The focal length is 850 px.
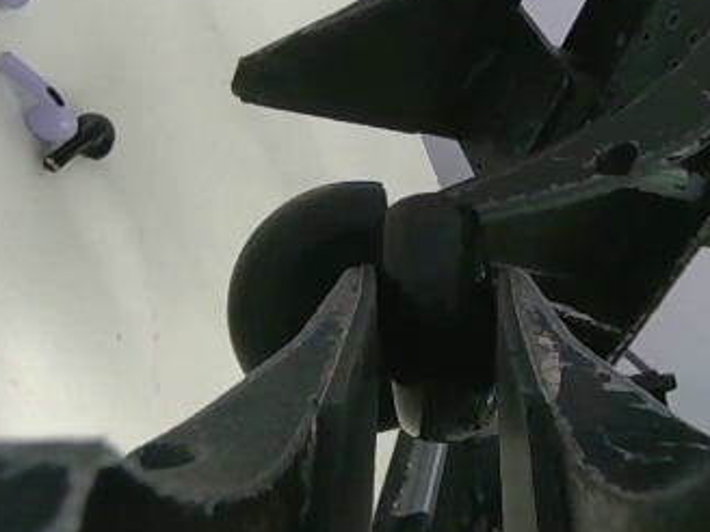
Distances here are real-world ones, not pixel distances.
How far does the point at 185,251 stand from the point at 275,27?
7.96 inches

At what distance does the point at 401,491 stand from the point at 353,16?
31.3 cm

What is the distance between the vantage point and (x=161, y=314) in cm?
32.8

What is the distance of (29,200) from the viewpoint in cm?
27.7

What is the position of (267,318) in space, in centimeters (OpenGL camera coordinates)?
(-1.5, -0.9, -15.6)

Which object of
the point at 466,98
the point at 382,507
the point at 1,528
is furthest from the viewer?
the point at 382,507

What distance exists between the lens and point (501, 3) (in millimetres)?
251

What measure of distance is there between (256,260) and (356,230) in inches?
0.74

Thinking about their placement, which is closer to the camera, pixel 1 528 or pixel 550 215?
pixel 1 528

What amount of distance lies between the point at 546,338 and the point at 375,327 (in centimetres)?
3.2

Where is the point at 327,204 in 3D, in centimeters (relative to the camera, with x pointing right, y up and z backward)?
(-0.5, 1.2, -15.8)

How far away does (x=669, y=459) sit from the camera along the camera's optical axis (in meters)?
0.07

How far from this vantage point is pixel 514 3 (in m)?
0.25

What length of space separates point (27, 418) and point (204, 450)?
0.20 m

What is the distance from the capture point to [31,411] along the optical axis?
0.849 ft

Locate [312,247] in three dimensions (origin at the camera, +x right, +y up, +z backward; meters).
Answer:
(-0.007, 0.004, -0.155)

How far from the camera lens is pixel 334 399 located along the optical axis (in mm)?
92

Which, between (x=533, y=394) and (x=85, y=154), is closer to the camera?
(x=533, y=394)

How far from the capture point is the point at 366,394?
120 millimetres

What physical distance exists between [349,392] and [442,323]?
0.132 feet

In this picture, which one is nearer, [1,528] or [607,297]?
[1,528]

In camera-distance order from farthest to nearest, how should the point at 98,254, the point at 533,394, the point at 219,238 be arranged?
the point at 219,238 → the point at 98,254 → the point at 533,394

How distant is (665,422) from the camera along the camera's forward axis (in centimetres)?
8.3
